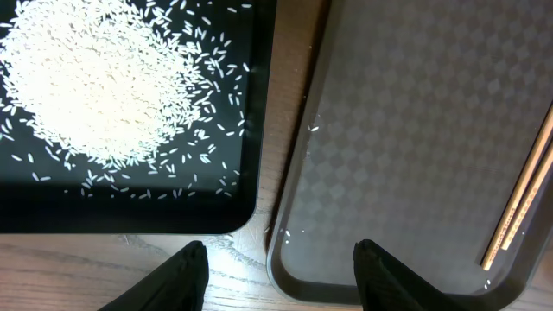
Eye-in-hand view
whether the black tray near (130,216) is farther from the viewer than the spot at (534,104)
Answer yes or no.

No.

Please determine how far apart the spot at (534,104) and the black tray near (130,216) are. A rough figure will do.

37 cm.

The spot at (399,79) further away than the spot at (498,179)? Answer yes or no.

No.

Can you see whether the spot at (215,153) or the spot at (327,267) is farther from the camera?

The spot at (327,267).

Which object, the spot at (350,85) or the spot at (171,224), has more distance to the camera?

The spot at (350,85).

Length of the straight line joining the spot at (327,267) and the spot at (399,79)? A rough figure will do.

18 cm.

